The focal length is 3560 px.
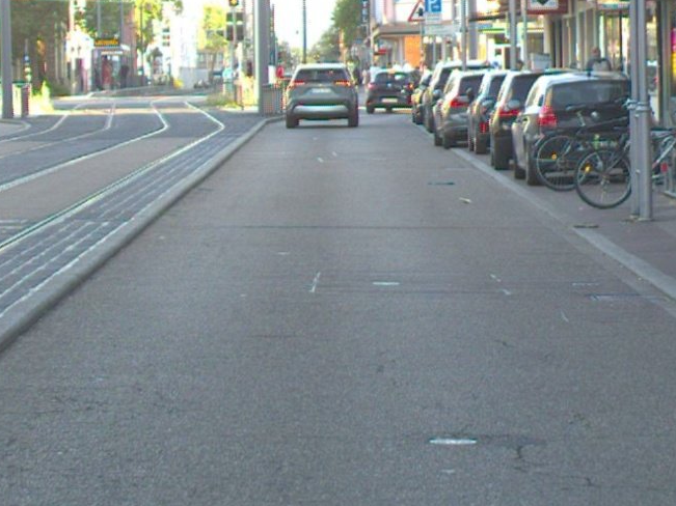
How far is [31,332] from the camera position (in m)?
19.2

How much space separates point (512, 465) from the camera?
13544 millimetres

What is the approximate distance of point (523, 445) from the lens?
1439 centimetres

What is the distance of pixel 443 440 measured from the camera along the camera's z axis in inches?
569

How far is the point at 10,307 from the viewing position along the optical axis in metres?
21.0

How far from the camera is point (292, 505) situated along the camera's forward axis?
40.3 ft
